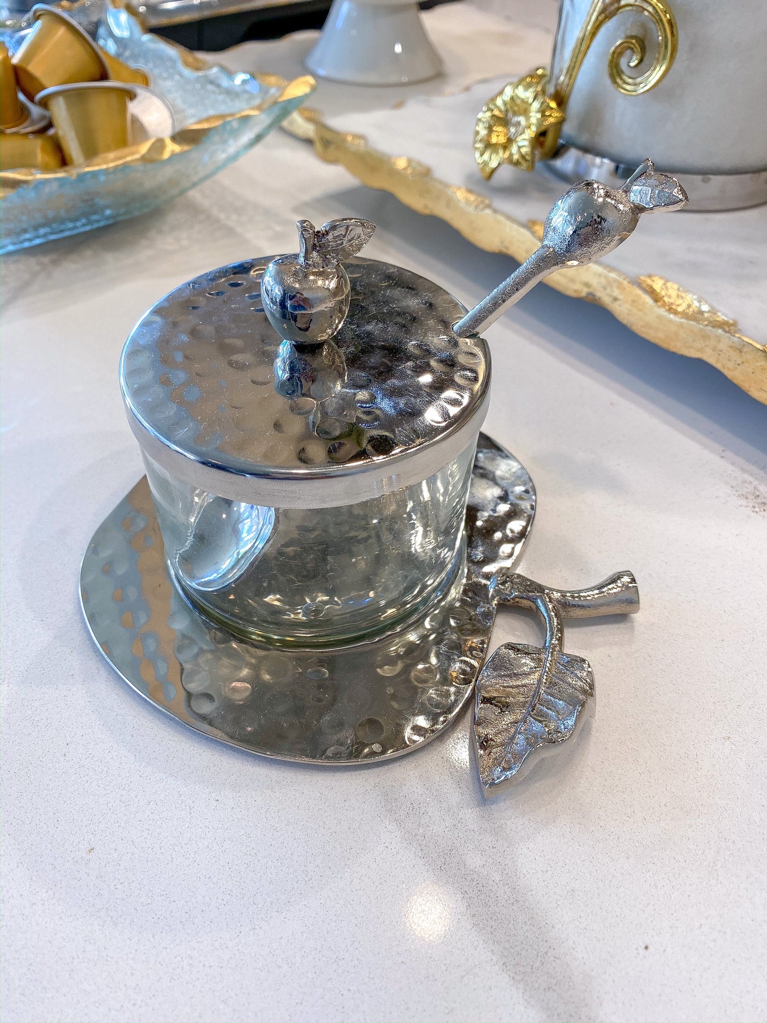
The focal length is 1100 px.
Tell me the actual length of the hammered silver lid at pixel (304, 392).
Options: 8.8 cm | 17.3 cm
8.8 cm
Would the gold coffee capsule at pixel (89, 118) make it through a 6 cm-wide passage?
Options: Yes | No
Yes
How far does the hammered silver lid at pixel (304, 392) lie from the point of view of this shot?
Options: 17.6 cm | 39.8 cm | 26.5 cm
26.5 cm
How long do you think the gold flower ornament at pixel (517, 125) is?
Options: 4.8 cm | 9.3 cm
4.8 cm
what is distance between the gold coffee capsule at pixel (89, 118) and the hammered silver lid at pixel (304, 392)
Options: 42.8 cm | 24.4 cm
24.4 cm
